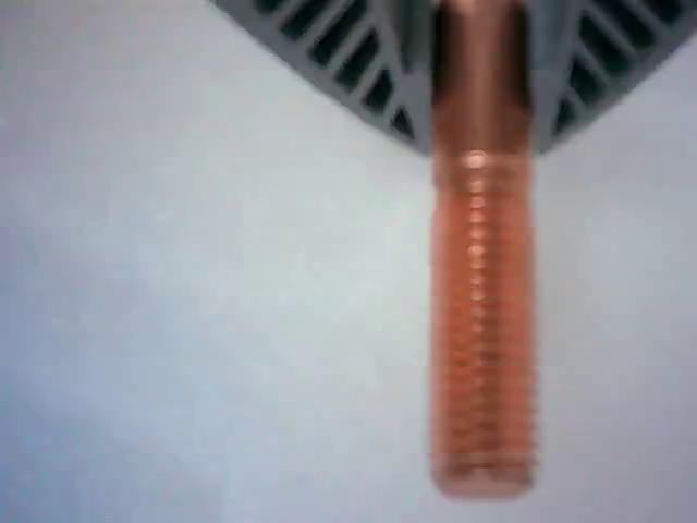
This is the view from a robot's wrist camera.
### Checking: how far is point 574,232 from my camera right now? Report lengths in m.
0.144m

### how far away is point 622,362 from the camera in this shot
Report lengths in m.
0.155m

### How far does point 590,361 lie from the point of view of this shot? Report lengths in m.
0.157m

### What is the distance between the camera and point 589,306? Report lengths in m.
0.151m

